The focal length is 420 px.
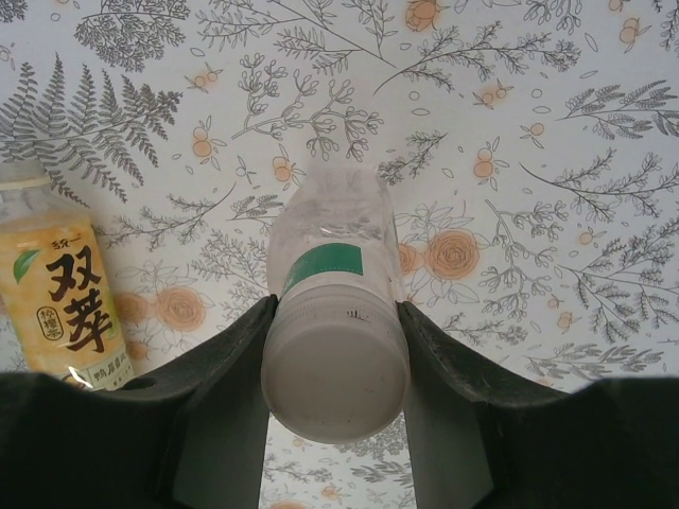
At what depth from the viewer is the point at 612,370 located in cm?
33.9

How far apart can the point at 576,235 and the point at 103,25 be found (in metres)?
0.352

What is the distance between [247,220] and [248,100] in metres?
0.083

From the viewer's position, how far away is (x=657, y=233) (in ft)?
0.983

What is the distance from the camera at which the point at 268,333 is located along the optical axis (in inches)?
4.67

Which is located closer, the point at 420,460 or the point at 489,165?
the point at 420,460

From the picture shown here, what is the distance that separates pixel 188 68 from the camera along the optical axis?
0.890 ft

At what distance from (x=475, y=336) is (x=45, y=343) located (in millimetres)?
309

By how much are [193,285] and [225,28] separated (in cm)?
18.4

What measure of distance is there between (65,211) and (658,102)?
40.3 cm

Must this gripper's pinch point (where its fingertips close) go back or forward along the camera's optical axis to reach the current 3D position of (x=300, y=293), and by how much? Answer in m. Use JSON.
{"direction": "back", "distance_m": 0.022}

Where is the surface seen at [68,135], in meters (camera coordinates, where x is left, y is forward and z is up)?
(0.190, 0.288, 0.082)

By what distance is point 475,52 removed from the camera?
0.263 meters

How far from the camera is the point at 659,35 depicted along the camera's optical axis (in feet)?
0.844

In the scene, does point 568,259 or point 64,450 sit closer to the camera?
point 64,450

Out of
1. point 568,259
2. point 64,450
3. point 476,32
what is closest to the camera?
point 64,450

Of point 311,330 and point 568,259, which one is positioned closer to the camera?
point 311,330

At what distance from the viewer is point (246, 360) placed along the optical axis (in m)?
0.096

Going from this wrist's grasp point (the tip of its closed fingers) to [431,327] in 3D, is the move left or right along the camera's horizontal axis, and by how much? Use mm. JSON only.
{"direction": "right", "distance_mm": 26}

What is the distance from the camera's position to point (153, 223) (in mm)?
308

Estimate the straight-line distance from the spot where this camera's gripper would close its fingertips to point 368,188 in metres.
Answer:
0.159

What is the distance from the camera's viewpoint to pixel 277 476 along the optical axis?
0.389m

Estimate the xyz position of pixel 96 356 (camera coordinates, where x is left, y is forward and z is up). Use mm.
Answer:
(173, 291, -73)

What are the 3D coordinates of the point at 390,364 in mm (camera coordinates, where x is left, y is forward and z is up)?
(-13, 113, -30)

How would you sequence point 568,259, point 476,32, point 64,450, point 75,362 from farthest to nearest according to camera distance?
point 568,259 > point 75,362 > point 476,32 > point 64,450

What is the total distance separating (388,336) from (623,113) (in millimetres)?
262

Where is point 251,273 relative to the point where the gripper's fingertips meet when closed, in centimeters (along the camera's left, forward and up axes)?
(6.7, 17.0, 0.4)
